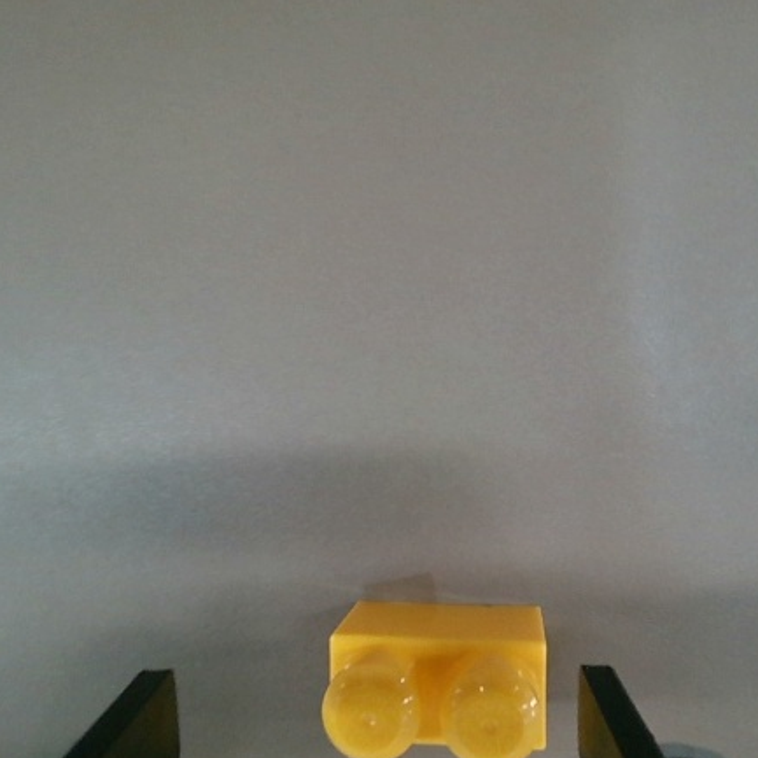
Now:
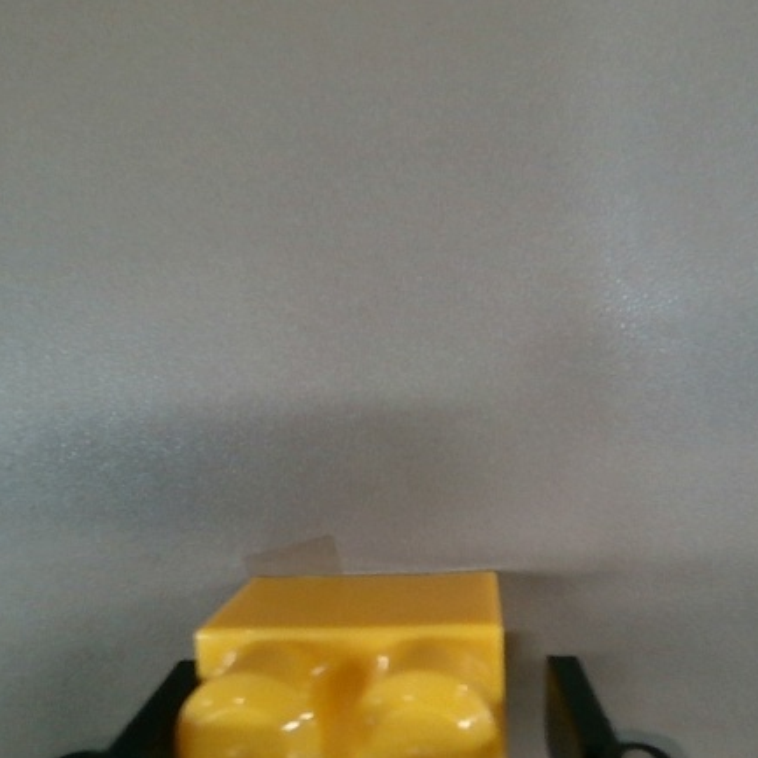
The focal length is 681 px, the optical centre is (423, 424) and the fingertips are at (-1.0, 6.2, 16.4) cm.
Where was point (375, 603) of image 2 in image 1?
[453, 623]
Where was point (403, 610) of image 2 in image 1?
[476, 628]
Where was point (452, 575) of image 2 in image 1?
[510, 606]
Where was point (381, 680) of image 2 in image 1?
[461, 676]
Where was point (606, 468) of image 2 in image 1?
[632, 517]
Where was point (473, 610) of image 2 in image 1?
[526, 631]
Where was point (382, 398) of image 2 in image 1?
[458, 459]
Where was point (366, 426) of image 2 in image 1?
[444, 475]
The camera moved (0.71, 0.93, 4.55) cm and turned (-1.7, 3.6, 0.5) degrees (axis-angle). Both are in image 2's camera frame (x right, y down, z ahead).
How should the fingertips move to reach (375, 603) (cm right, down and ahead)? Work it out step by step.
In image 1: (453, 623)
Lens distortion: small
Corrected for the turn = (453, 623) rotated by (1.7, -3.6, -0.5) degrees = (412, 601)
Shift in x = 412 - 375 = 37 px
Pixels from centre = 412 - 423 = -11 px
Depth = (focal length × move right - pixels from centre × move ahead) / shift = (681 × 0.71 - (-11) × 4.55) / 37 = (483.51 - (-50.05)) / 37 = 533.56 / 37 = 14.4 cm
Right of the camera = (x - centre x) × depth / focal length = (375 - 423) × 14.4 / 681 = -1.0 cm
Down from the camera = (y - centre y) × depth / focal length = (603 - 424) × 14.4 / 681 = 3.8 cm
From the fingertips = (right, down, depth) - fingertips = (-1.0, 3.8, 14.4) - (-1.0, 6.2, 16.4) = (0.0, -2.4, -2.0) cm
Between the fingers? no
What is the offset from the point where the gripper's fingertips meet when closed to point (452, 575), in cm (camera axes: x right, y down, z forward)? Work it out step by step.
In image 1: (510, 606)
Lens distortion: small
Corrected for the turn = (510, 606) rotated by (1.7, -3.6, -0.5) degrees = (468, 583)
Shift in x = 468 - 452 = 16 px
Pixels from centre = 468 - 423 = 45 px
Depth = (focal length × move right - pixels from centre × move ahead) / shift = (681 × 0.71 - 45 × 4.55) / 16 = (483.51 - 204.75) / 16 = 278.76 / 16 = 17.4 cm
Right of the camera = (x - centre x) × depth / focal length = (452 - 423) × 17.4 / 681 = 0.7 cm
Down from the camera = (y - centre y) × depth / focal length = (575 - 424) × 17.4 / 681 = 3.9 cm
From the fingertips = (right, down, depth) - fingertips = (0.7, 3.9, 17.4) - (-1.0, 6.2, 16.4) = (1.7, -2.3, 1.0) cm
Between the fingers? no
